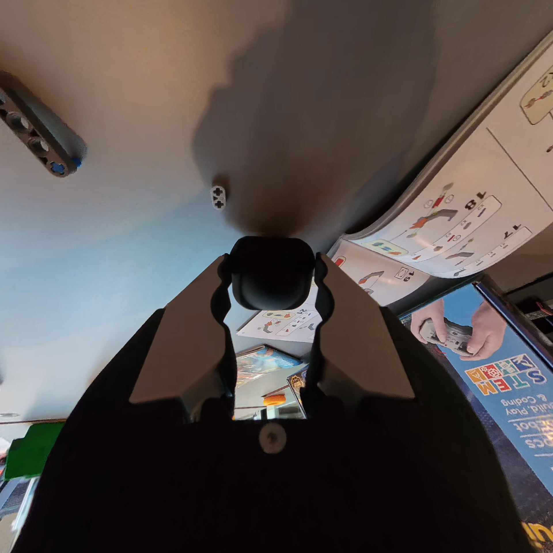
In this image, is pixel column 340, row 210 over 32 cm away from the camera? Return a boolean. false
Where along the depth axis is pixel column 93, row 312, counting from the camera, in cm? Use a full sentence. In camera coordinates, pixel column 93, row 312 has a depth of 20.6 cm.
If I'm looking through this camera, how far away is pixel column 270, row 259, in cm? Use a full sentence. Along the camera's viewing axis, pixel column 270, row 259 is 13.2 cm out.
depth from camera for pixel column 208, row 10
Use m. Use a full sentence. Pixel column 208, row 10 sits 0.075 m from the camera.
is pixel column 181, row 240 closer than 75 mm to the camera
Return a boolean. false
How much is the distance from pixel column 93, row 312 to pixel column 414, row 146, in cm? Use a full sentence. The estimated distance from pixel column 414, row 146 to pixel column 93, row 312 is 26.9 cm.
